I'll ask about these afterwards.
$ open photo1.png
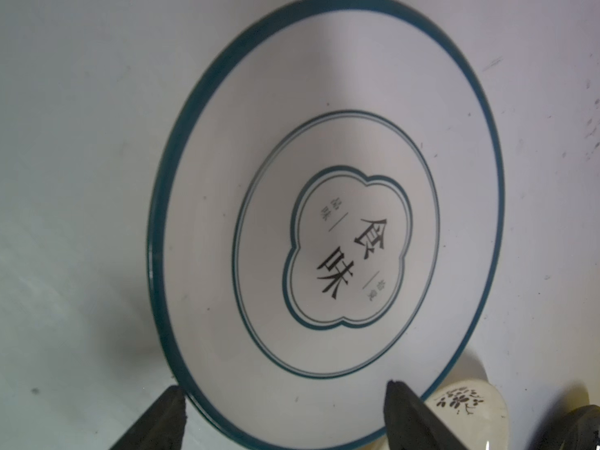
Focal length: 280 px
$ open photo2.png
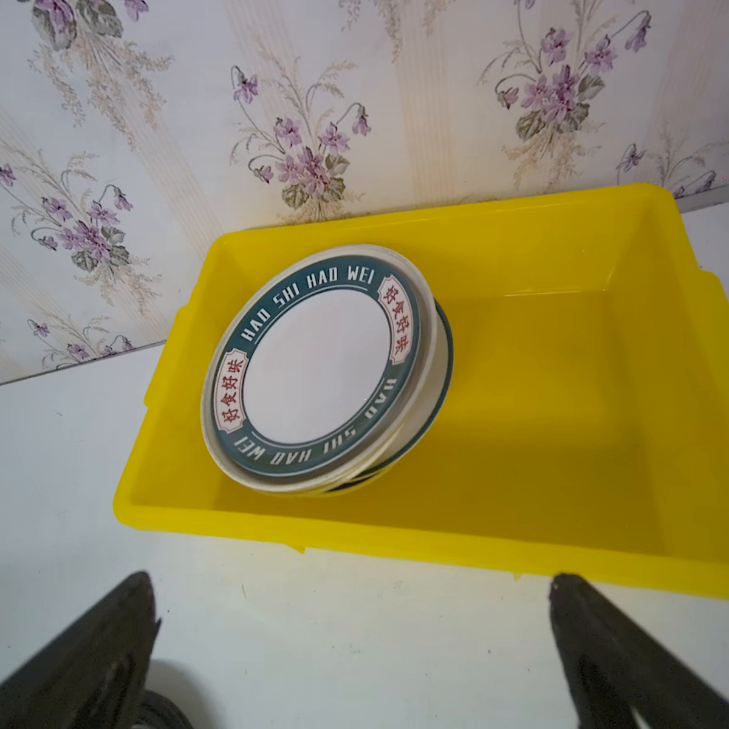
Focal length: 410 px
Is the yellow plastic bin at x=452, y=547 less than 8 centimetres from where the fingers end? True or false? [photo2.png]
false
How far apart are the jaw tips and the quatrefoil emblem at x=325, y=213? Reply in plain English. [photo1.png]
approx 7.3 centimetres
